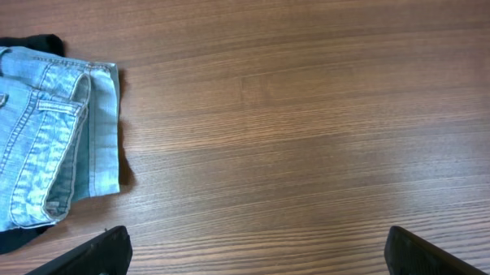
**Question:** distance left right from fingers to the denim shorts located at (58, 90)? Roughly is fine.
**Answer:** 25 cm left.

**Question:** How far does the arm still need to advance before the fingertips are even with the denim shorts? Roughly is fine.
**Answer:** 25 cm.

